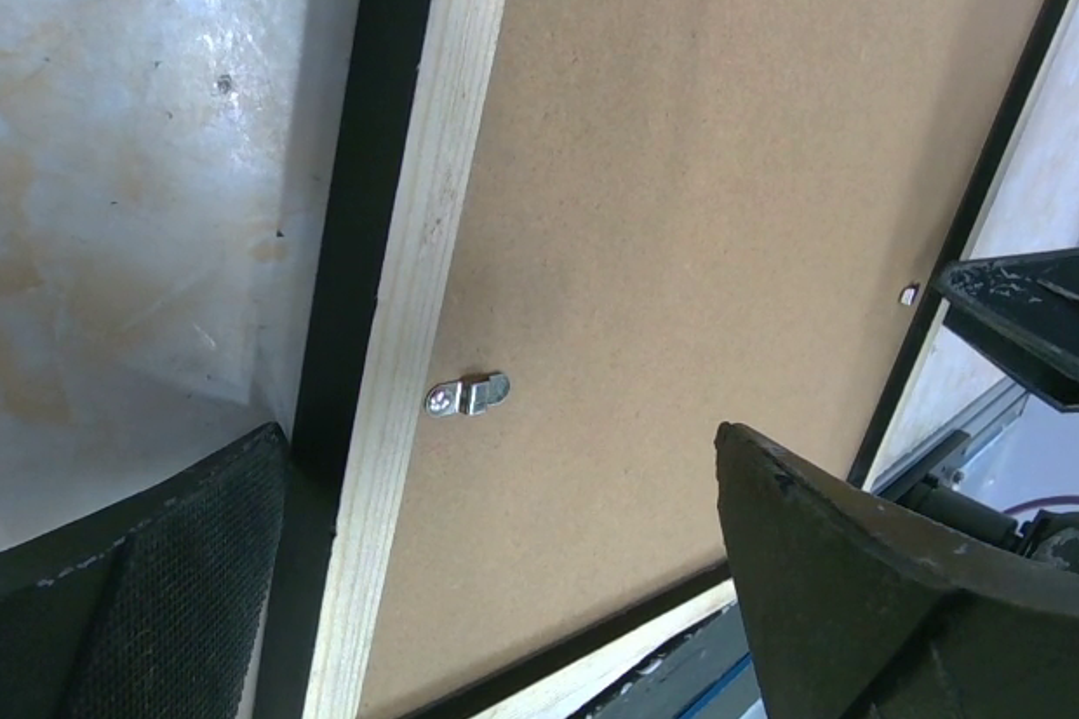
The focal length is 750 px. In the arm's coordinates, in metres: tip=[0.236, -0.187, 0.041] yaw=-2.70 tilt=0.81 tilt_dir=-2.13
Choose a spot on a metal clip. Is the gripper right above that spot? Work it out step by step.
Metal clip: at (463, 397)
Spot straight below the gripper: (440, 406)
Offset right in the image ≈ 0.007 m
Offset up in the image ≈ 0.000 m
Image right, in the arm's axes = (cos(yaw), sin(yaw)) = (cos(-2.70), sin(-2.70)) = (-0.904, -0.427)
Image up, in the arm's axes = (-sin(yaw), cos(yaw)) = (0.427, -0.904)
Move = offset right · image right + offset up · image up = 0.007 · (-0.904, -0.427) + 0.000 · (0.427, -0.904) = (-0.006, -0.003) m
Target = tip + move = (0.236, -0.187) + (-0.006, -0.003) = (0.230, -0.190) m
Length of the move = √((-0.006)² + (-0.003)²) = 0.007 m
Lined up (within 0.02 m)? 0.007 < 0.02, so yes
